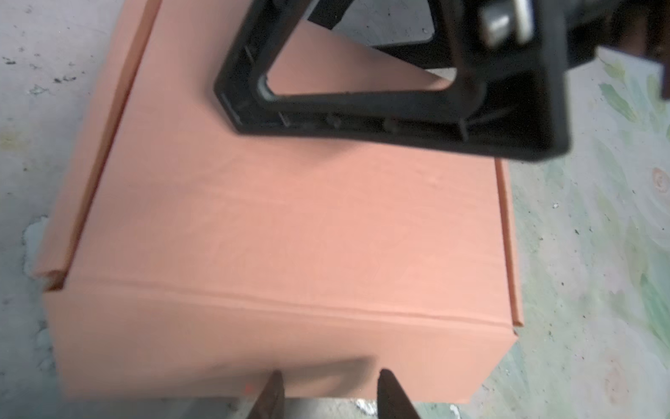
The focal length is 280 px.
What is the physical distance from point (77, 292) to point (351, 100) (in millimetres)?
79

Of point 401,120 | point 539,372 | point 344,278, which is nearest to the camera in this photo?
point 401,120

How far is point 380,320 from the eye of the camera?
0.295 feet

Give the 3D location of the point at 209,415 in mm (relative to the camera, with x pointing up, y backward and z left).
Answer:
(-71, -102, 47)

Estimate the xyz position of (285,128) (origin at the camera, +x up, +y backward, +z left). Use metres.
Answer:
(0.022, -0.083, 0.015)

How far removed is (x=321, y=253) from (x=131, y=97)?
72 mm

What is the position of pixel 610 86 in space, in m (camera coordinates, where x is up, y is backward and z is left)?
(0.112, -0.289, -0.269)

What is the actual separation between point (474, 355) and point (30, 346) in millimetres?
156

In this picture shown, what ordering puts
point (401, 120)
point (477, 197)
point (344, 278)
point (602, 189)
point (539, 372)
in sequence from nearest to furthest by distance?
point (401, 120), point (344, 278), point (477, 197), point (539, 372), point (602, 189)

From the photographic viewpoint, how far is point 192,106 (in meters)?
0.09

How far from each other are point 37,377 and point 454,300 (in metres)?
0.14

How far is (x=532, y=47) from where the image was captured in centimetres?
4.7

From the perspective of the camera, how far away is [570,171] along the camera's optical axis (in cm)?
22.6

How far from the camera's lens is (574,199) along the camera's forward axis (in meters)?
0.22

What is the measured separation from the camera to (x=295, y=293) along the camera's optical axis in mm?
84

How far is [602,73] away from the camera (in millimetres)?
290

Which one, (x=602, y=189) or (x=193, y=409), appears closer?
(x=193, y=409)

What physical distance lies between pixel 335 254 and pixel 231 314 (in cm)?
3.5

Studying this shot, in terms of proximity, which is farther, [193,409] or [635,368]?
[635,368]

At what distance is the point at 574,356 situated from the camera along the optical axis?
0.17 m

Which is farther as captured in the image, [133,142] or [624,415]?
[624,415]

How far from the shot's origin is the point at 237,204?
0.283 ft

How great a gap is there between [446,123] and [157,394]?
0.12 m
